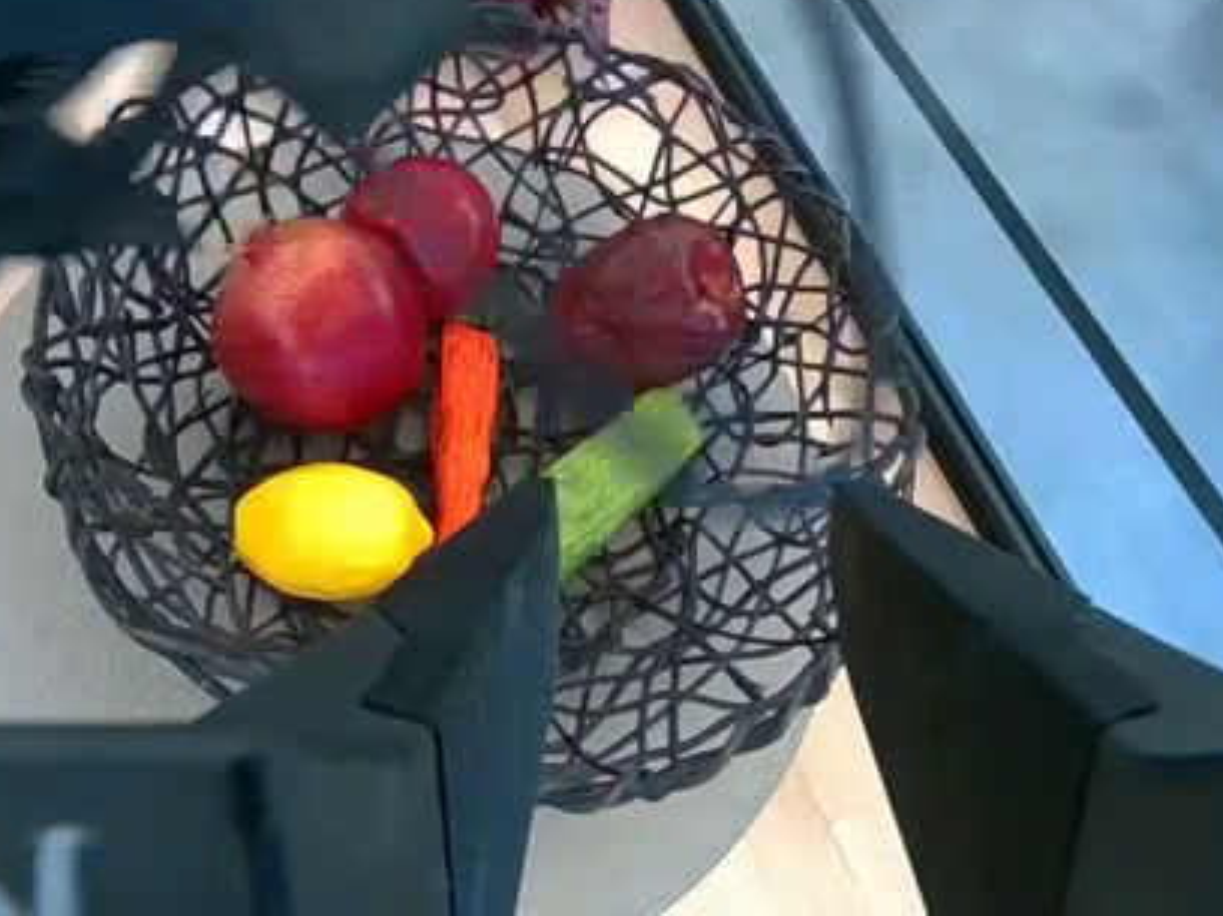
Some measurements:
[request] Does the darker red fruit have a width larger than 0.15m? Format: JSON
[reply] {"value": false}
[request] Looking at this photo, what's the depth of the lemon (metres)? Format: JSON
[reply] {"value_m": 0.349}
[request] Next, the distance between the green cucumber seen at [617, 473] and the carrot seen at [467, 421]. I need it in metres. Format: JSON
[reply] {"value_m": 0.064}
